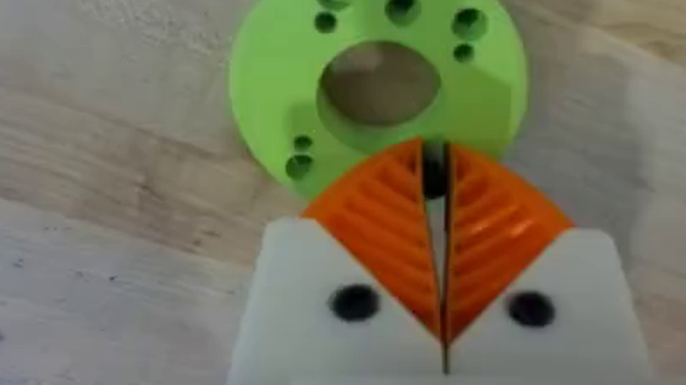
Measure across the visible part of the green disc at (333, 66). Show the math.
Real size ≈ 8.4 cm
Edges: (231, 89), (516, 26)
Size in the image = √((516 - 231)² + (89 - 26)²) = 292 px
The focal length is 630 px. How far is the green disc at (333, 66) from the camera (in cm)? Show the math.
Distance from the camera = focal length · real size / size in the image = 630 · 8.4 / 292 = 18.1 cm
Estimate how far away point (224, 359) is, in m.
0.265
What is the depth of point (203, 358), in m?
0.263
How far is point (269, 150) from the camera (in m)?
0.193
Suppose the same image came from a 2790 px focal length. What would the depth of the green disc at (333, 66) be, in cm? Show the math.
Distance from the camera = focal length · real size / size in the image = 2790 · 8.4 / 292 = 80.3 cm
